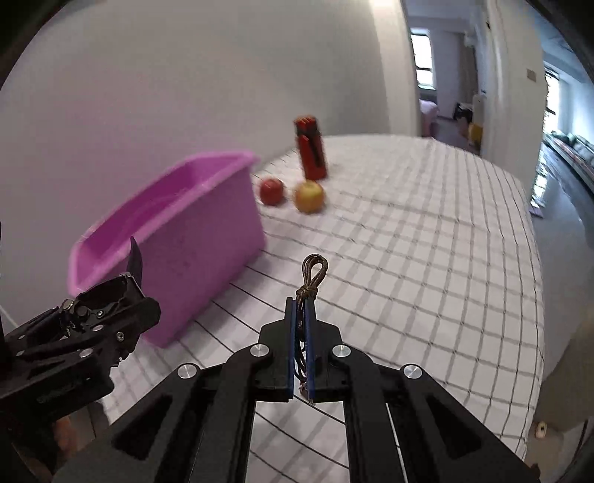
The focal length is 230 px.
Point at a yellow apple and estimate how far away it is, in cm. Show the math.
Pixel: (308, 193)
Endpoints: (309, 180), (309, 213)
Size in the image = 213 − 180 = 33 px
Physical size ≈ 7.6 cm
Depth = focal length × physical size ÷ size in the image = 230 × 7.6 ÷ 33 = 53.0 cm
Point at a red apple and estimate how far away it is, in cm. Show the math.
Pixel: (271, 187)
Endpoints: (271, 177), (271, 205)
Size in the image = 205 − 177 = 28 px
Physical size ≈ 7.0 cm
Depth = focal length × physical size ÷ size in the image = 230 × 7.0 ÷ 28 = 57.5 cm
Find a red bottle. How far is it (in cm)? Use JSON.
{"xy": [310, 146], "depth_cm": 56.7}
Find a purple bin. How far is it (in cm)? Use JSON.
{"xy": [195, 223], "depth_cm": 30.0}
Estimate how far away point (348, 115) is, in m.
1.160
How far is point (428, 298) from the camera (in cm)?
29.8
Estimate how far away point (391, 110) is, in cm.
164.8
